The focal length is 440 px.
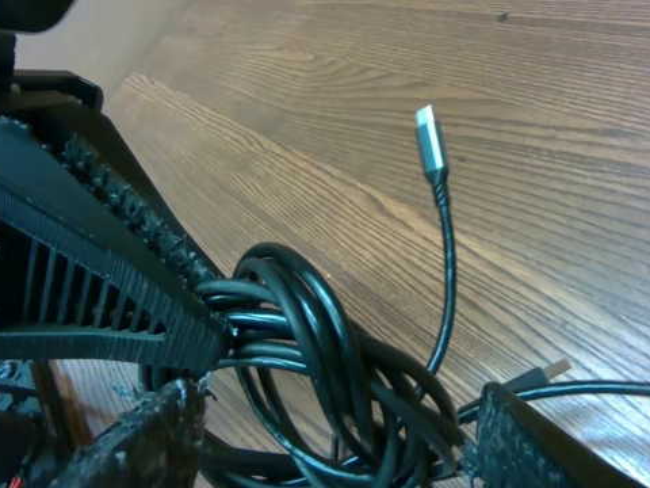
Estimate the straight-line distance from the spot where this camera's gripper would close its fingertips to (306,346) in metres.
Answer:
0.02

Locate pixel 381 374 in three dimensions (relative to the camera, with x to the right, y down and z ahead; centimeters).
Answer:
(1.5, 3.4, 11.4)

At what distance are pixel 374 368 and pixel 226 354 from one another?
0.131ft

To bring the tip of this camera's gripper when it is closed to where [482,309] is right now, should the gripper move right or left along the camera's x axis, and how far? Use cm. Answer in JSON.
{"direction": "right", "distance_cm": 10.1}

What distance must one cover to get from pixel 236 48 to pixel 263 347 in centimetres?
65.0

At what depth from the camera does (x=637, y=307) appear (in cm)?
24.1

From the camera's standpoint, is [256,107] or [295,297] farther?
[256,107]

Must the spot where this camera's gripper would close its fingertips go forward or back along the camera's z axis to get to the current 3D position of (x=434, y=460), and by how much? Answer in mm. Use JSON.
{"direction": "forward", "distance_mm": 25}

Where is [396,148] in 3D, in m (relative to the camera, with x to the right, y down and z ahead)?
(0.065, -0.087, 0.397)

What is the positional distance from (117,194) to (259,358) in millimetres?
59

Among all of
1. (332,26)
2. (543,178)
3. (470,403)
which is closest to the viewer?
(470,403)

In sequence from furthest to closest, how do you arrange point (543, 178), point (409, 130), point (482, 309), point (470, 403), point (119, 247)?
point (409, 130) > point (543, 178) > point (482, 309) > point (470, 403) > point (119, 247)

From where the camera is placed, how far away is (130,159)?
13.3 centimetres

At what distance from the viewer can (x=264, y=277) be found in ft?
0.38

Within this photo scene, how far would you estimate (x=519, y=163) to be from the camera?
0.32 m

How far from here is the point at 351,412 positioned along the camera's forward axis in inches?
4.39

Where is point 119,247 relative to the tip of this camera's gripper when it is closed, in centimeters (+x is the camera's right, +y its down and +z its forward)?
(-5.4, -3.3, 1.3)

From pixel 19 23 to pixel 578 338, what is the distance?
285 millimetres

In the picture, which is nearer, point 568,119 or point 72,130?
point 72,130

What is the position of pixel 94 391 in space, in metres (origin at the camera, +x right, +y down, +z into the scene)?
(-0.237, 0.151, 0.462)

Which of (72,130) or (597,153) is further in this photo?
(597,153)

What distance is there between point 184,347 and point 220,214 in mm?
385

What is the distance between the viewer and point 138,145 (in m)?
0.69

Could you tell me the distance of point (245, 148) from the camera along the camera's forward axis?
20.65 inches

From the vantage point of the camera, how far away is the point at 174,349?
0.12 metres

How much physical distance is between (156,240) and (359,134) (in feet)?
1.11

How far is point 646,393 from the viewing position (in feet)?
0.70
